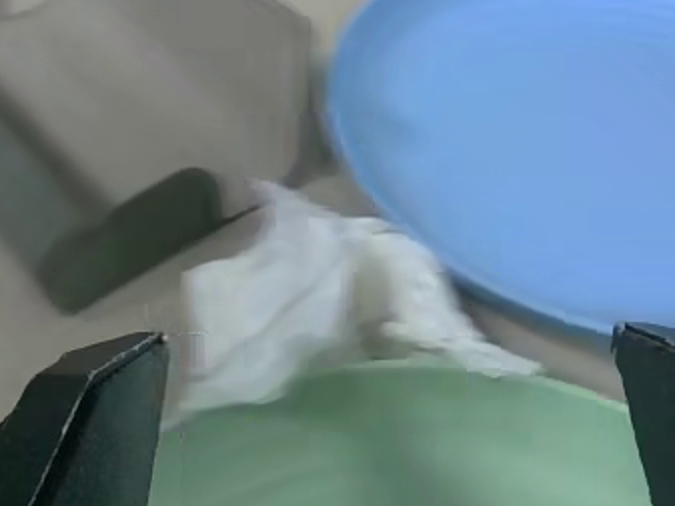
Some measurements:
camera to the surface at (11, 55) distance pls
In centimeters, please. 27.5 cm
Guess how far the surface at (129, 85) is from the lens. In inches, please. 10.4 in
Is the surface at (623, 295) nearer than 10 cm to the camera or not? nope
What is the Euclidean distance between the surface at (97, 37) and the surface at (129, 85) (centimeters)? 3.3 cm
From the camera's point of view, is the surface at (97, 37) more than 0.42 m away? nope
